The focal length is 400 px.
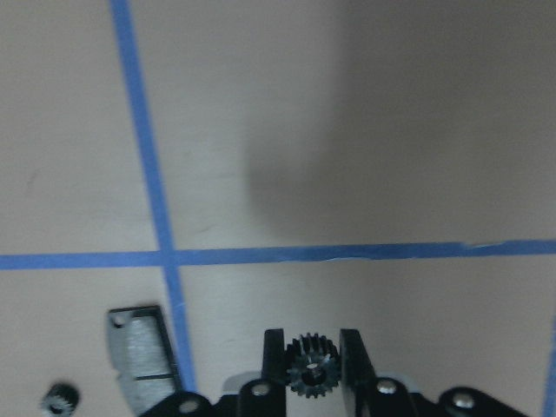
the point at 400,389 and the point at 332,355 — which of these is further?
the point at 332,355

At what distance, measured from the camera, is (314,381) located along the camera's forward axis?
12.3 centimetres

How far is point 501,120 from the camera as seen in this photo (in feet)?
0.72

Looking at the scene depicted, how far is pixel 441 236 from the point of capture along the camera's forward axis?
239 mm

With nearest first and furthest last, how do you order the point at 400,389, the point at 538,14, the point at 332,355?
the point at 400,389, the point at 332,355, the point at 538,14

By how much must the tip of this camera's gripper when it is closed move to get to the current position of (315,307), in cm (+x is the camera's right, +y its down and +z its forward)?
(1.0, 0.3, 9.3)

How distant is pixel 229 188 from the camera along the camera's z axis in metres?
0.23

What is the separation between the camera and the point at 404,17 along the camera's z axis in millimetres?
206

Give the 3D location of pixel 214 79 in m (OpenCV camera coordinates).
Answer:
(-0.035, -0.070, 0.215)

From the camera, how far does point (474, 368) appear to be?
0.27 meters

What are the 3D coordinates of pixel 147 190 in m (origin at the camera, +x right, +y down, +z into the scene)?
(-0.077, -0.011, 0.232)

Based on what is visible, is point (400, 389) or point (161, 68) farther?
point (161, 68)

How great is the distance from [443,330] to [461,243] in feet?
0.20

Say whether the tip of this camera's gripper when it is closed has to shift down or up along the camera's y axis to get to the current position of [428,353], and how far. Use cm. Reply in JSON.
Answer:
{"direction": "down", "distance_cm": 3.6}

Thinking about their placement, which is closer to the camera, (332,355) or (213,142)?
(332,355)

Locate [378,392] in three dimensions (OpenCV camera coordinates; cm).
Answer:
(2.7, 5.0, 11.1)

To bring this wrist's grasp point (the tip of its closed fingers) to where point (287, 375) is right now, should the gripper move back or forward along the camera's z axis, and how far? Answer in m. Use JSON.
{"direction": "back", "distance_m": 0.029}

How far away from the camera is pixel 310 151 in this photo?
22.5cm

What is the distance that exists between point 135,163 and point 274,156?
0.08 m

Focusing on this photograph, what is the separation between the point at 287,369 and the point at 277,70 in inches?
5.91

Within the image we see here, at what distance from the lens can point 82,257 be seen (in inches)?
9.59

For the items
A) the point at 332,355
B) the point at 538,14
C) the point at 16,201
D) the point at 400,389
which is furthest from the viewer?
the point at 16,201

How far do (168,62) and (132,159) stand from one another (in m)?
0.06

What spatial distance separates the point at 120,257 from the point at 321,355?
0.506 feet

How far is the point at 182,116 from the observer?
22.0 centimetres

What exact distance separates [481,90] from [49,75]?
23.2 cm

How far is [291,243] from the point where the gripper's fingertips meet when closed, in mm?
89
